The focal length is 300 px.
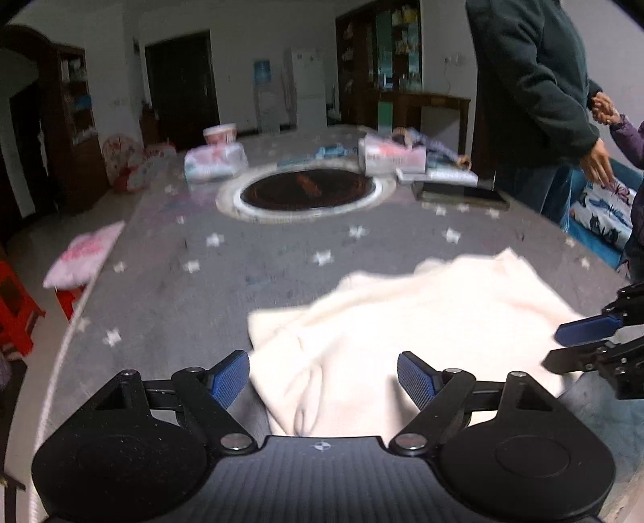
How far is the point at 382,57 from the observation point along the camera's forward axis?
313.0cm

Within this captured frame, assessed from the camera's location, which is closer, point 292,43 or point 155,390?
point 155,390

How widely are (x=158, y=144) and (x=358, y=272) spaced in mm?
4075

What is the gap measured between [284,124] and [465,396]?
498.0cm

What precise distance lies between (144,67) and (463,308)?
5.090 metres

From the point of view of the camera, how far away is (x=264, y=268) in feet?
1.010

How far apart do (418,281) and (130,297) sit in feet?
0.971

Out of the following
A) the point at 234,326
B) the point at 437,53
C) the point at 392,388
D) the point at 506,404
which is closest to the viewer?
the point at 506,404

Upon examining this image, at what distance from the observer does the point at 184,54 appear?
313.7 cm

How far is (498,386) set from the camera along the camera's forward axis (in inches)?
3.58

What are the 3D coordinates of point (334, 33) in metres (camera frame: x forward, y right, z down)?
(3.612, 0.171, -4.066)

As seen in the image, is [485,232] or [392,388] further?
[485,232]

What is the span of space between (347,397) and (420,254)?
0.205 m

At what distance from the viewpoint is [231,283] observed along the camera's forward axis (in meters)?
0.289

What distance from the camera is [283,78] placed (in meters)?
3.805

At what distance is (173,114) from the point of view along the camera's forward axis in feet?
11.799

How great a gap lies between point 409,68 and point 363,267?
356.5 cm

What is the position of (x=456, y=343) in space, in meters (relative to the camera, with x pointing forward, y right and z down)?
(0.194, 0.094, 0.043)

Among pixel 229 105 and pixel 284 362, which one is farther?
pixel 229 105

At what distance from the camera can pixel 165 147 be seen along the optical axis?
2.902 metres

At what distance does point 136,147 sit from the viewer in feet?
9.941

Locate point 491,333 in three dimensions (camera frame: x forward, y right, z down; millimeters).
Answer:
(197, 126, 38)

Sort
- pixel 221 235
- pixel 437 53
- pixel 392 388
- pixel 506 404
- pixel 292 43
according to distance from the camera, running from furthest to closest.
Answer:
1. pixel 292 43
2. pixel 437 53
3. pixel 221 235
4. pixel 392 388
5. pixel 506 404
